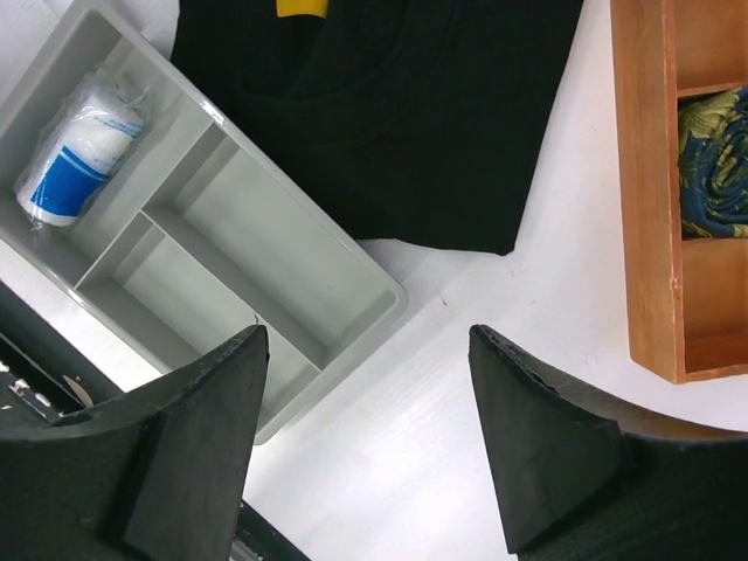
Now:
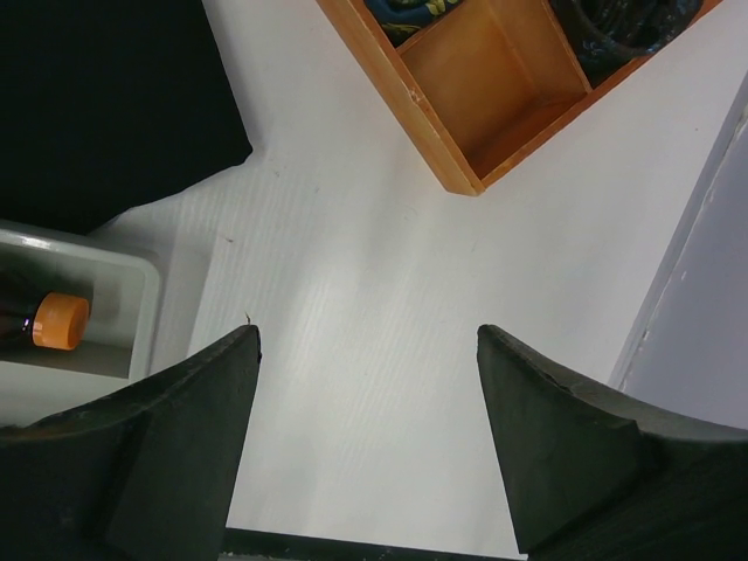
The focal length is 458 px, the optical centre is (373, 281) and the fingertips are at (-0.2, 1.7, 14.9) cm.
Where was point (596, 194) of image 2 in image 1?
out of view
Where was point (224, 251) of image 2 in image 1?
[435, 309]
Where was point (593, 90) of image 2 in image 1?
out of view
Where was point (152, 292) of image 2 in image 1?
[392, 315]
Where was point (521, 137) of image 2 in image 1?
[733, 357]
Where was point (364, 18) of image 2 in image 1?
[672, 207]
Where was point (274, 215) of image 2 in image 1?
[489, 303]
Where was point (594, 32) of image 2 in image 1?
out of view
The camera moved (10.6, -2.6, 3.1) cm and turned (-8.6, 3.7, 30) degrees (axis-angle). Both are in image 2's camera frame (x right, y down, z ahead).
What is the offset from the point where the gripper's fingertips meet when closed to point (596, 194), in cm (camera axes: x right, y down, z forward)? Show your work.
Match in image 1: out of view, so can't triangulate
Depth ≈ 33.1 cm
Right of the camera ≈ 16.3 cm
Down from the camera ≈ -6.4 cm
Offset = (right, down, depth) - fingertips = (16.3, -6.4, 33.1) - (-0.2, 1.7, 14.9) = (16.5, -8.1, 18.2) cm
Is that point where the fingertips would close? no
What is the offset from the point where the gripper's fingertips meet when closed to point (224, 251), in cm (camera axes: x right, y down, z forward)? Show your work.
Match in image 1: (435, 309)
Lens distortion: small
Without the rotation = (435, 309) rotated by (8.6, -3.7, -30) degrees = (395, 216)
Parallax in x = 395 - 224 = 171 px
Pixels from centre = 395 - 373 = 22 px
Depth = (focal length × move right - pixels from centre × move ahead) / parallax = (458 × 10.6 - 22 × 3.1) / 171 = (4854.8 - 68.2) / 171 = 4786.6 / 171 = 28.0 cm
Right of the camera = (x - centre x) × depth / focal length = (224 - 373) × 28.0 / 458 = -9.1 cm
Down from the camera = (y - centre y) × depth / focal length = (251 - 281) × 28.0 / 458 = -1.8 cm
Offset = (right, down, depth) - fingertips = (-9.1, -1.8, 28.0) - (-0.2, 1.7, 14.9) = (-8.9, -3.5, 13.1) cm
Is that point where the fingertips would close? no
